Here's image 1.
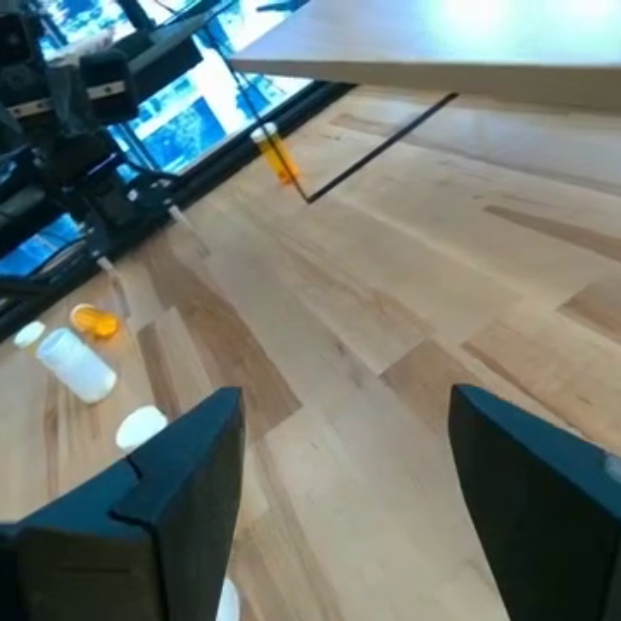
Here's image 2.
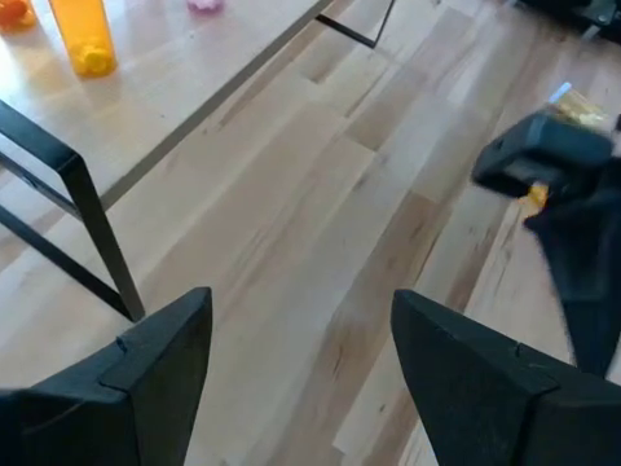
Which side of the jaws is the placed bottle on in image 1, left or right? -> left
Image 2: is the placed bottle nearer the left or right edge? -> left
